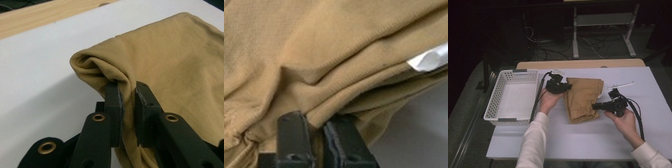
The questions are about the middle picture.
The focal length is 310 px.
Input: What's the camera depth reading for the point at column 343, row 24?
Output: approximately 10.9 cm
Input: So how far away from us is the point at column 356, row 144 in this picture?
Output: approximately 8.6 cm
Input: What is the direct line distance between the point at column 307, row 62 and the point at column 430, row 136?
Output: approximately 9.8 cm
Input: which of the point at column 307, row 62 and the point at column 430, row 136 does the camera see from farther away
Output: the point at column 430, row 136
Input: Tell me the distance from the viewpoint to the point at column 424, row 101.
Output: approximately 18.8 cm
